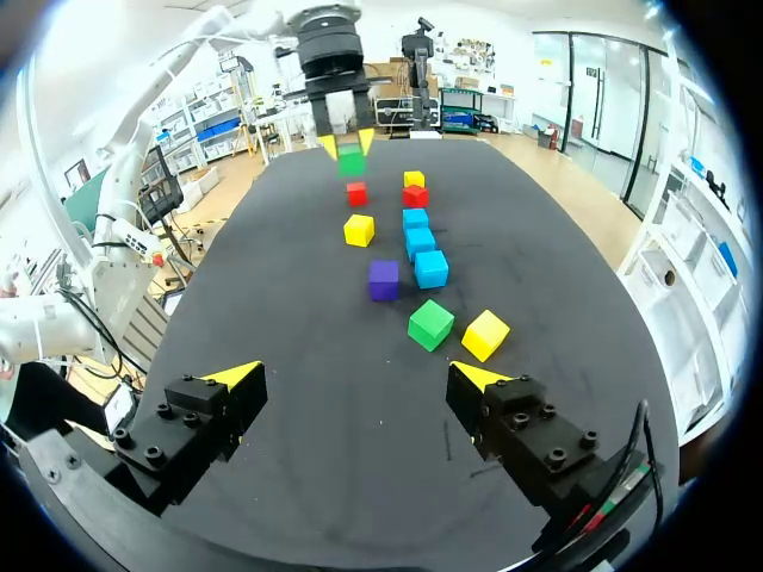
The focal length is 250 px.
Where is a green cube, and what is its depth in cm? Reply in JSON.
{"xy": [430, 324], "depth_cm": 21.0}
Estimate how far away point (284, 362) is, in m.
0.227
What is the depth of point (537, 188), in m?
0.435
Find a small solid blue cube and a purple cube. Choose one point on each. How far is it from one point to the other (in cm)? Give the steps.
Small solid blue cube: pixel (430, 271), depth ≈ 25.8 cm
Purple cube: pixel (383, 274), depth ≈ 25.7 cm
Offset across the image ≈ 5.0 cm
Depth offset = 25.8 - 25.7 = 0.1 cm
Straight-line distance = sqrt(offset across the image^2 + depth offset^2) = sqrt(5.0^2 + 0.1^2) = 5.0 cm
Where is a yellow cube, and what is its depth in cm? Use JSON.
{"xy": [485, 333], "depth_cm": 19.6}
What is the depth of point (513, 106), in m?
3.375
